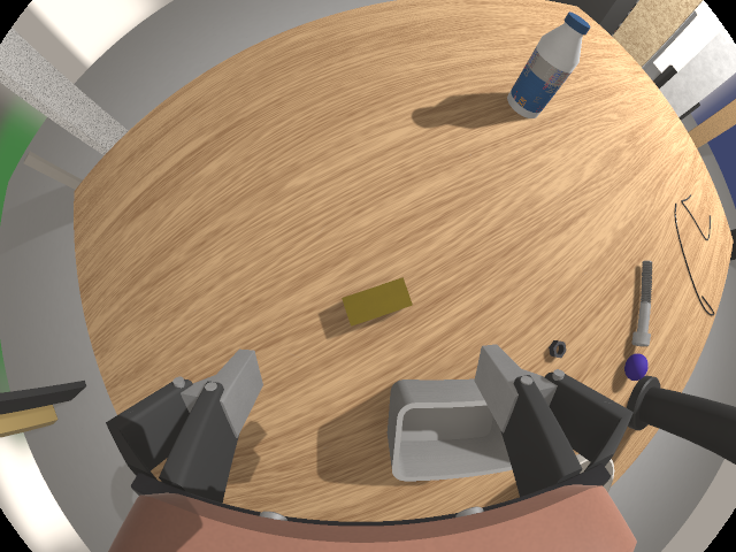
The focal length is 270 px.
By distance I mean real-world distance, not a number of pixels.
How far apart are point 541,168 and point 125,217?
0.605 m

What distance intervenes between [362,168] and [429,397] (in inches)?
9.62

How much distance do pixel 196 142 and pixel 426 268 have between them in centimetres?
36.2

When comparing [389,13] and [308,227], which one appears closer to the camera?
[308,227]

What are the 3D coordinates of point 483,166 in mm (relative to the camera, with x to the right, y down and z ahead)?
(141, -134, 291)

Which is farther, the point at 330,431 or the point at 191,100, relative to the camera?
the point at 191,100

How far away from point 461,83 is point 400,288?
319mm

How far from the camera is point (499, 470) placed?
0.576ft

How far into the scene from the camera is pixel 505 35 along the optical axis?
335 mm

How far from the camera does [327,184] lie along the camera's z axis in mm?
289

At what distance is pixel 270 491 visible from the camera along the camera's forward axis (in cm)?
24.1

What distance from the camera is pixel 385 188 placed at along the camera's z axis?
0.942 feet

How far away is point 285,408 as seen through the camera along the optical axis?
0.257 m

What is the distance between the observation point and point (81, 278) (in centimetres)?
28.0

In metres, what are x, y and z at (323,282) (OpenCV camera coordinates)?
(-0.045, 0.006, 0.274)

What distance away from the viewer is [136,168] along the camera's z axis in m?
0.302

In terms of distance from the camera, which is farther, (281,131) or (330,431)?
(281,131)

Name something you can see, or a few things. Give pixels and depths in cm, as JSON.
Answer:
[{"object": "ball", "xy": [636, 367], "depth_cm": 22.2}, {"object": "bolt", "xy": [644, 307], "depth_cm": 24.4}, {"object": "bottle", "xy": [549, 67], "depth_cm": 20.4}, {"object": "block", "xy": [376, 301], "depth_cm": 24.5}, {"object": "bin", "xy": [443, 431], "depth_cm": 24.8}, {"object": "nut", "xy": [554, 346], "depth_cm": 25.1}]
